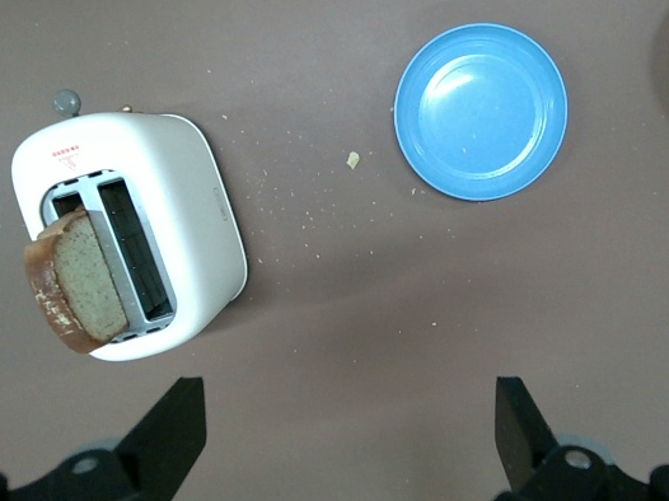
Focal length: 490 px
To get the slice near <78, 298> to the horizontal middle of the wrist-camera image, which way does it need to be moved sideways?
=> right
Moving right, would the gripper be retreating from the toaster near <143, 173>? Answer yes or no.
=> yes
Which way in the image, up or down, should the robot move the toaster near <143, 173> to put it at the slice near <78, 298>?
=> down
